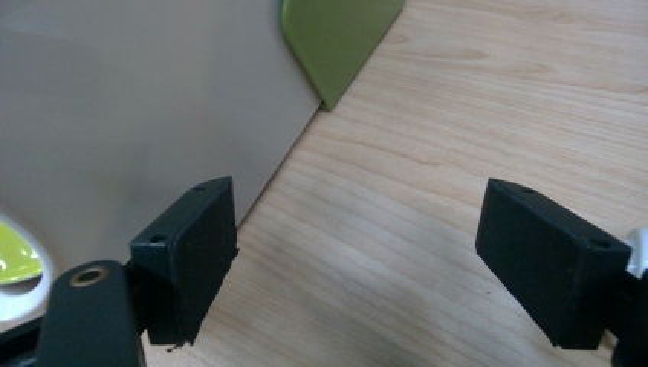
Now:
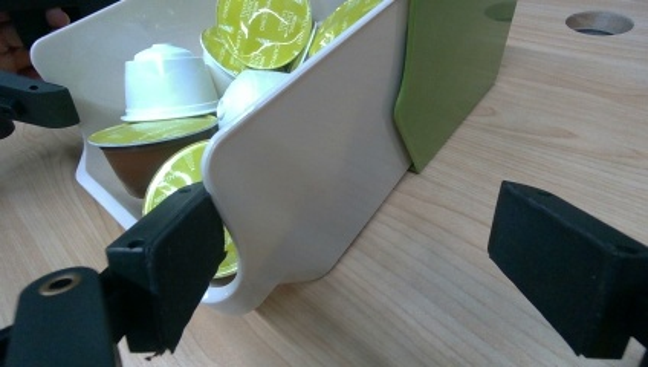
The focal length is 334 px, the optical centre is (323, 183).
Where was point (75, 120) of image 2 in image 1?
moved
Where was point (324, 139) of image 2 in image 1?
[180, 53]
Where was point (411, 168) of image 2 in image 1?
[322, 106]
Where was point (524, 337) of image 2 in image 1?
[456, 268]
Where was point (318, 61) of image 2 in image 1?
out of view
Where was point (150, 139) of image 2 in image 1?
out of view
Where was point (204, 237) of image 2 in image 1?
on the gripper
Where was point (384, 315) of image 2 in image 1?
[304, 274]
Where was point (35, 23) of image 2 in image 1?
out of view
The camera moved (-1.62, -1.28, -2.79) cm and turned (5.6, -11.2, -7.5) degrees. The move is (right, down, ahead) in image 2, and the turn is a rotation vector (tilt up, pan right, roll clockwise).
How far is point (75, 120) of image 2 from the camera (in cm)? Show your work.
In image 1: it moved, so can't triangulate
Depth by eye ≈ 16.1 cm
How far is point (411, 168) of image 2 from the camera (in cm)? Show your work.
In image 1: (322, 106)
Lens distortion: small
Corrected for the turn = (322, 106) rotated by (-5.6, 11.2, 7.5) degrees = (395, 143)
Disparity in y = 143 − 168 = -25 px
Pixels from centre = 143 − 183 = -40 px
Depth = (focal length × move down − pixels from centre × move ahead) / disparity = (334 × (-1.28) − (-40) × (-2.79)) / (-25) = (-427.52 − 111.6) / (-25) = -539.12 / (-25) = 21.6 cm
